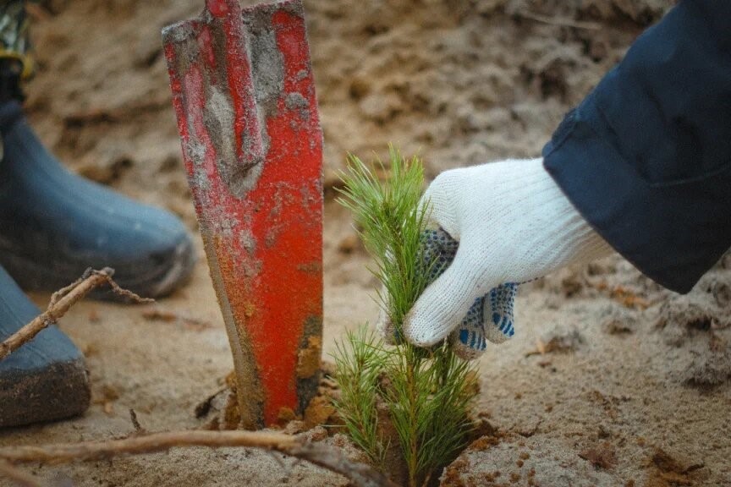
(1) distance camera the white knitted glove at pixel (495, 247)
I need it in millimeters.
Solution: 714 mm
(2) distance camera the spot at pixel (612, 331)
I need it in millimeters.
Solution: 931 mm
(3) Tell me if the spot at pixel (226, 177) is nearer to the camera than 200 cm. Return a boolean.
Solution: True
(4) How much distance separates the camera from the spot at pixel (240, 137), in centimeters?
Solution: 76.9 cm
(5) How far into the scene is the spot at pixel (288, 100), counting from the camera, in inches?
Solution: 31.0 in
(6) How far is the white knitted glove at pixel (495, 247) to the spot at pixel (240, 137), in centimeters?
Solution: 20.4 cm
